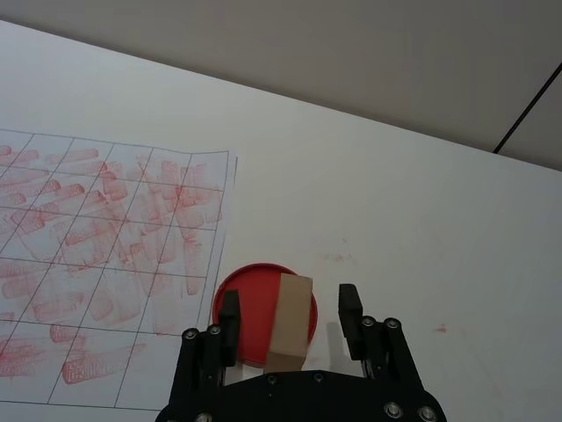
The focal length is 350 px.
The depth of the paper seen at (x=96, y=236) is 8.7 inches.
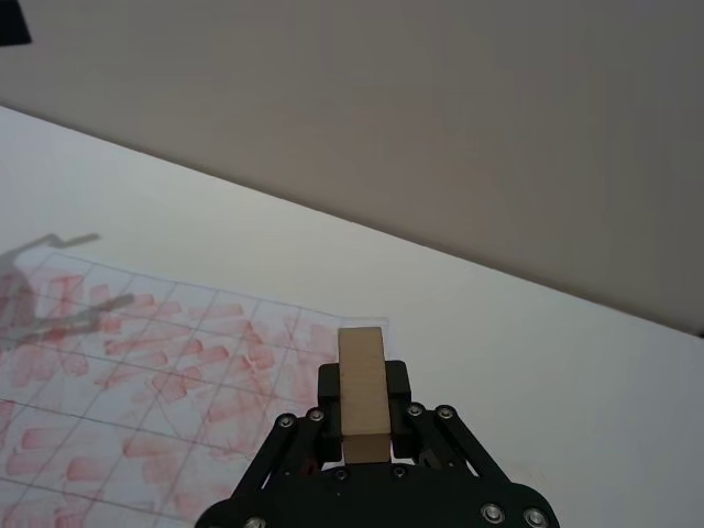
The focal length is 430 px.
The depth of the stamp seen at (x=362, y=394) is 6.0 inches.
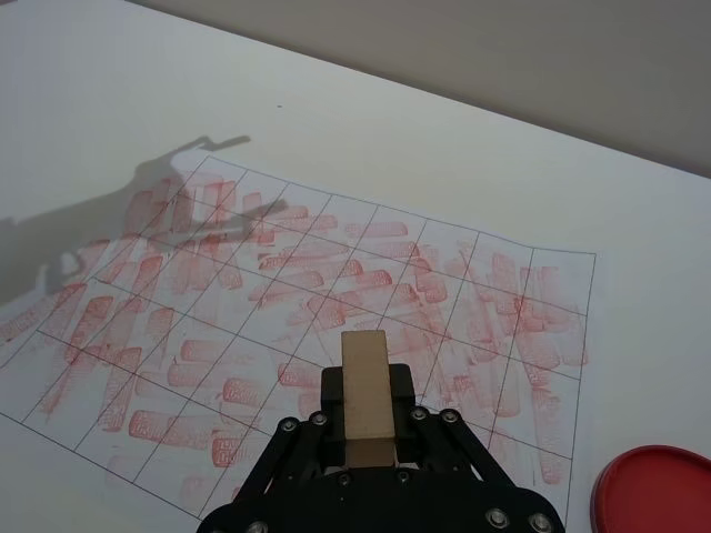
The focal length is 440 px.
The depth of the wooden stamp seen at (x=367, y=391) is 6.0 inches.
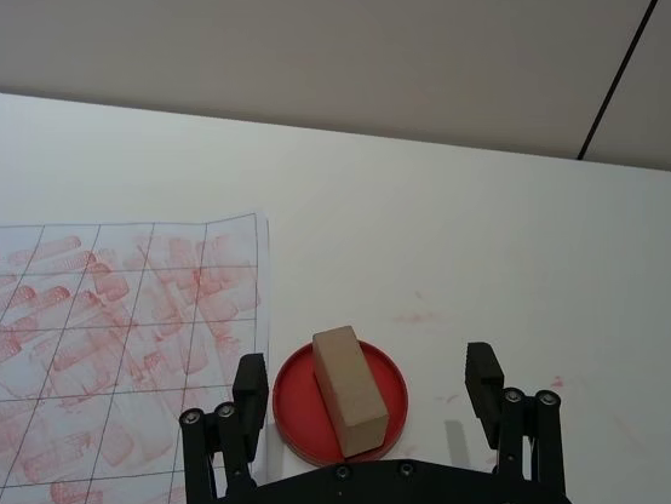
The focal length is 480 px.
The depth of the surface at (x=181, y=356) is 9.2 inches.
